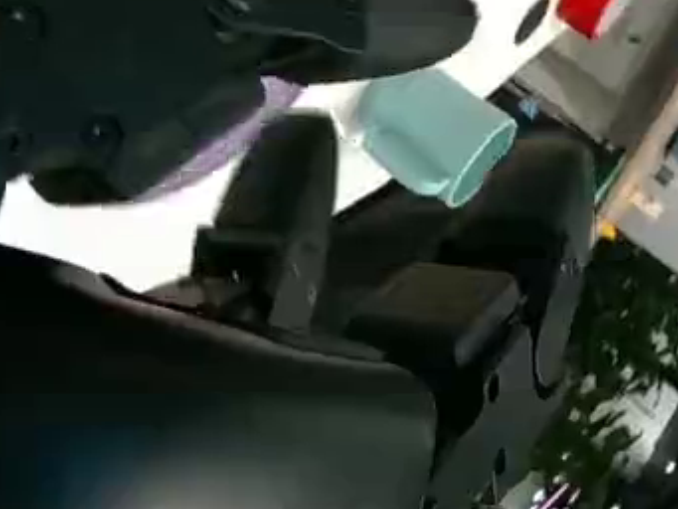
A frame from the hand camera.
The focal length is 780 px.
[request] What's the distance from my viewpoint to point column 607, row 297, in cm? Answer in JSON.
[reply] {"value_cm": 373.6}
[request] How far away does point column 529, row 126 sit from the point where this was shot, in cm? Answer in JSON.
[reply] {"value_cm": 116.7}
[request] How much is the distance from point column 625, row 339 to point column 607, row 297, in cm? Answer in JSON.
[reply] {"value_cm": 23.7}
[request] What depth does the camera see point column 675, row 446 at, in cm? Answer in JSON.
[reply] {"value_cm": 427.4}
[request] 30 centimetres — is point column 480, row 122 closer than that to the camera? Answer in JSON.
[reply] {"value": false}
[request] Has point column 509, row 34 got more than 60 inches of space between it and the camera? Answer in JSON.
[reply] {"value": false}
